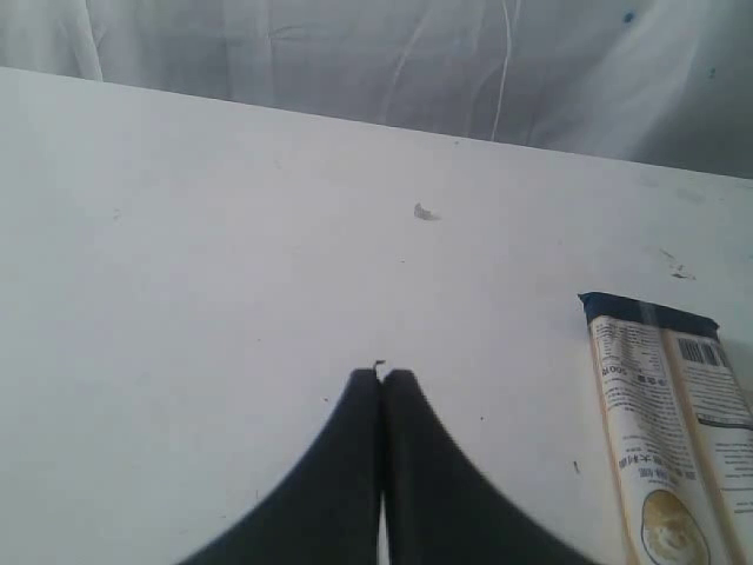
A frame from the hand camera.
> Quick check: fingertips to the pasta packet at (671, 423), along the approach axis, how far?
17.4 cm
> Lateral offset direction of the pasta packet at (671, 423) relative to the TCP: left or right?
right
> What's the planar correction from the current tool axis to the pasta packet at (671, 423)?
right 16.5 cm / down 13.1 cm
